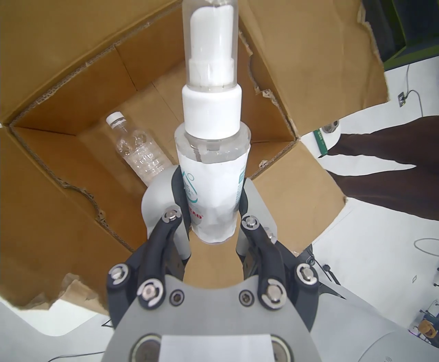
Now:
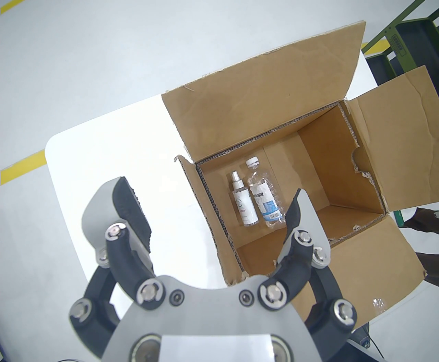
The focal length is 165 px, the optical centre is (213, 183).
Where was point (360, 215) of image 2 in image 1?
[271, 147]
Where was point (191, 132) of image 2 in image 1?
out of view
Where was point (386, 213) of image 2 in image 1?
[296, 139]
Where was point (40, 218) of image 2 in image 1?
out of view
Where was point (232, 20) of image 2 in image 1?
out of view
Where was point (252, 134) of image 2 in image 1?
[79, 54]
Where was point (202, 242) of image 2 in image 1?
hidden
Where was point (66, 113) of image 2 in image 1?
out of view
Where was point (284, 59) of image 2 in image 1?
out of view
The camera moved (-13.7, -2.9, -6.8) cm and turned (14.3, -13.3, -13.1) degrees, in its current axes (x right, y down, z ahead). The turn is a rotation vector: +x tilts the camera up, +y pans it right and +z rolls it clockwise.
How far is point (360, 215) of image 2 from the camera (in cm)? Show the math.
Match in image 1: (271, 147)
Lens distortion: too large to triangulate
Depth ≈ 32.3 cm
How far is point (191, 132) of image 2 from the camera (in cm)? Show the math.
Match in image 1: out of view, so can't triangulate
Depth ≈ 23.4 cm
